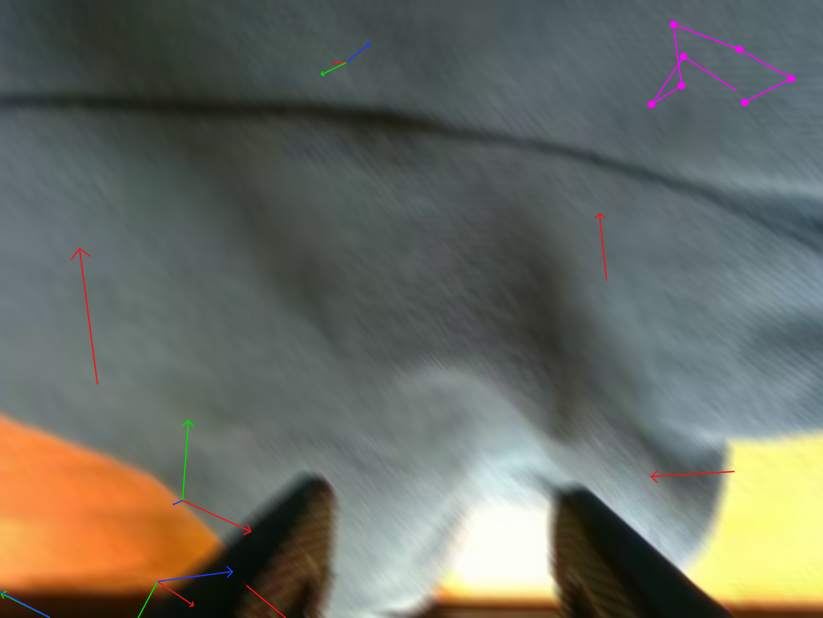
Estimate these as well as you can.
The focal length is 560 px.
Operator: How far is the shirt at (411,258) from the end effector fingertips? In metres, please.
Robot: The gap is 0.047 meters.
